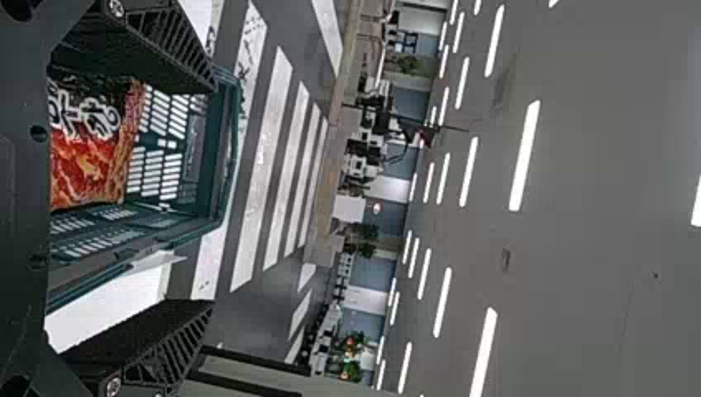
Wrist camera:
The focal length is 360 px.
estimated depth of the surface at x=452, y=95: 9.79 m
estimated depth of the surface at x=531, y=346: 3.12 m
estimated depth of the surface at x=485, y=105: 6.38 m
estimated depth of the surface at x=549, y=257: 3.14 m
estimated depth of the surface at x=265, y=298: 4.48 m
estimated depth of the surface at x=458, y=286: 5.75 m
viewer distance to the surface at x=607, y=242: 2.41 m
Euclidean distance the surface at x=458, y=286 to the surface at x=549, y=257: 2.77 m
